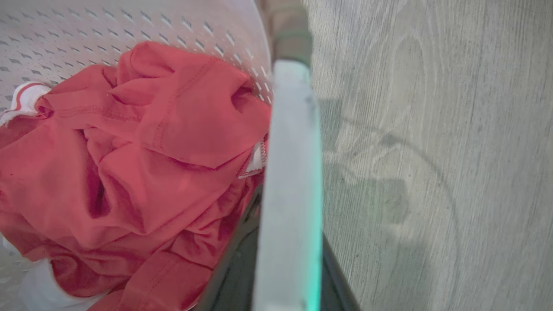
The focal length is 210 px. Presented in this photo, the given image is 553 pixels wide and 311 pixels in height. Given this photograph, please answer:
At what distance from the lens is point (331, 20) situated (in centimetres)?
21.2

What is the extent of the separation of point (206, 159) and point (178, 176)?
26 mm

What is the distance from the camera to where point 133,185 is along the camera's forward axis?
0.14m

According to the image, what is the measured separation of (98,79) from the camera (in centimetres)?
14.9

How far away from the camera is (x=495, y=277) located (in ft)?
0.65

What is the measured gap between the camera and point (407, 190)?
0.684 ft

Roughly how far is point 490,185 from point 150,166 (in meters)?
0.30

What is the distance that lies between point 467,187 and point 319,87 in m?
0.18

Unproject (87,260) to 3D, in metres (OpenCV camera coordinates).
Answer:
(-0.145, 0.082, 0.159)

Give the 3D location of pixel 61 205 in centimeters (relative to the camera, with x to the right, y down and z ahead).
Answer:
(-15.1, 3.7, 14.6)

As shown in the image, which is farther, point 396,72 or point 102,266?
point 396,72

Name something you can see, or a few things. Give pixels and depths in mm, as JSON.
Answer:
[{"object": "clothes", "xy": [130, 164], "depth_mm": 140}]

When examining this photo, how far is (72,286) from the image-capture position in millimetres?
153

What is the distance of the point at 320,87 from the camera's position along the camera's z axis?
0.706 ft

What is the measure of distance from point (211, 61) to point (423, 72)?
0.20 m

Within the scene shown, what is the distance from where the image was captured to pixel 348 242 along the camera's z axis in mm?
215

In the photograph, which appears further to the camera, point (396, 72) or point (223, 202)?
point (396, 72)

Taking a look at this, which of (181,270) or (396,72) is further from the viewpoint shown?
(396,72)
